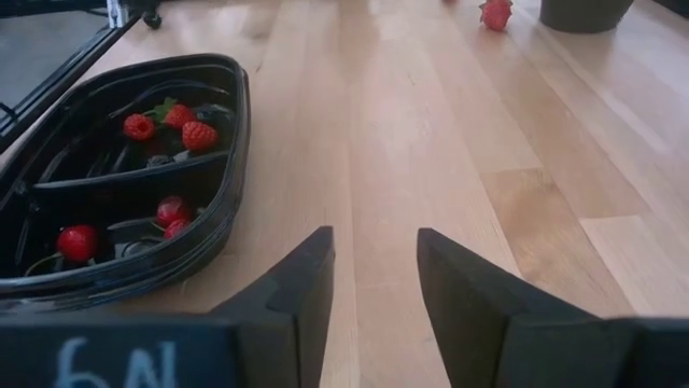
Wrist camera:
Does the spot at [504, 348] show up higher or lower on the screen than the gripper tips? lower
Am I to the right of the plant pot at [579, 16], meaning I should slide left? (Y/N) N
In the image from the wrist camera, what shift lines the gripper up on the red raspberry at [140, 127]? left: 7.5 in, up: 0.1 in
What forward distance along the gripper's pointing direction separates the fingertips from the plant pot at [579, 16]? 12.5 in
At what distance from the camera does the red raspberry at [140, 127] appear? 12.0 in
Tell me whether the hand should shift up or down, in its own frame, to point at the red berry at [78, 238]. down
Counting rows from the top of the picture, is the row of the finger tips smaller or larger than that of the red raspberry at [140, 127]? larger
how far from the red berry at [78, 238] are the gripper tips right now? 7.9 in
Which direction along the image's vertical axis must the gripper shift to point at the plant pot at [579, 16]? up
